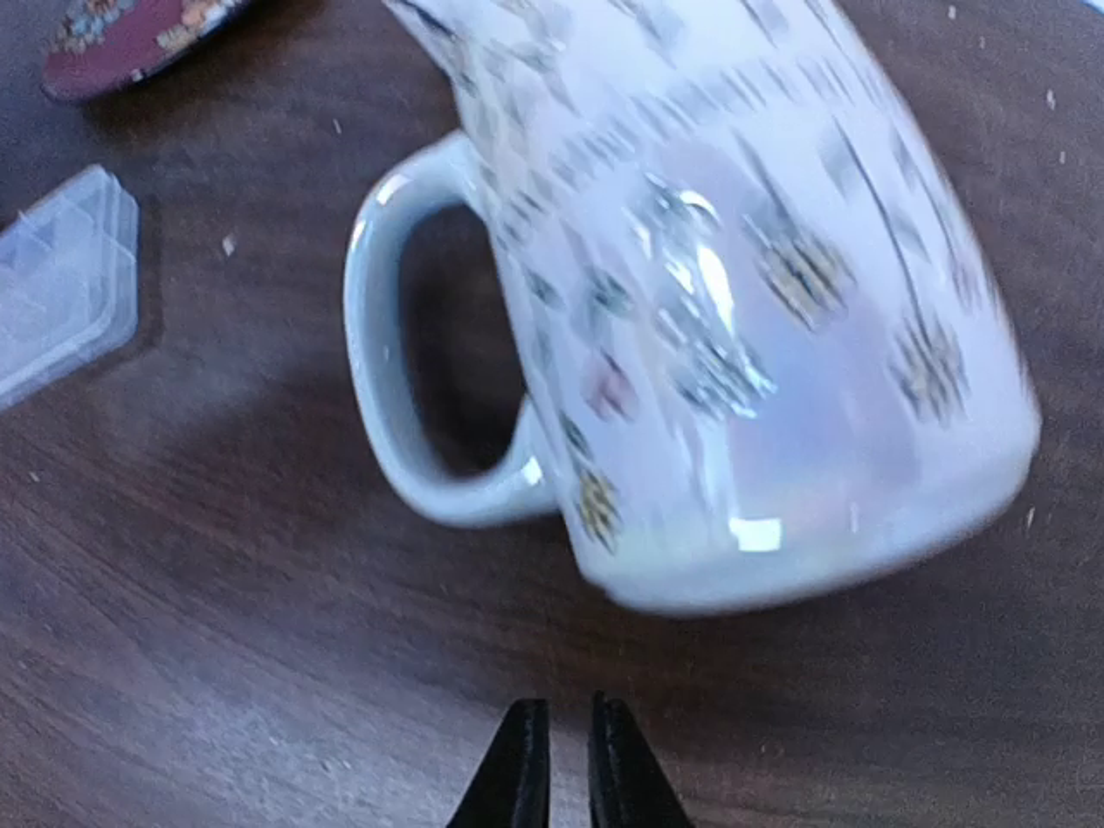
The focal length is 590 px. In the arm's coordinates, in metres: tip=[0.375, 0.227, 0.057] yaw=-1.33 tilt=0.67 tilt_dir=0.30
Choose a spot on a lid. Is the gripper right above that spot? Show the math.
Lid: pixel (66, 254)
Spot straight below the gripper: (577, 675)
Error right in the image: about -0.173 m
Error up in the image: about 0.121 m
Image right, in the arm's axes = (cos(yaw), sin(yaw)) = (cos(-1.33), sin(-1.33)) = (0.238, -0.971)
Image up, in the arm's axes = (-sin(yaw), cos(yaw)) = (0.971, 0.238)
Move = error right * image right + error up * image up = -0.173 * (0.238, -0.971) + 0.121 * (0.971, 0.238) = (0.076, 0.197) m
Goal = tip + move = (0.375, 0.227) + (0.076, 0.197) = (0.451, 0.424) m
Length of the move = sqrt(0.076^2 + 0.197^2) = 0.211 m
Lined up (within 0.02 m)? 0.211 >= 0.02, so no
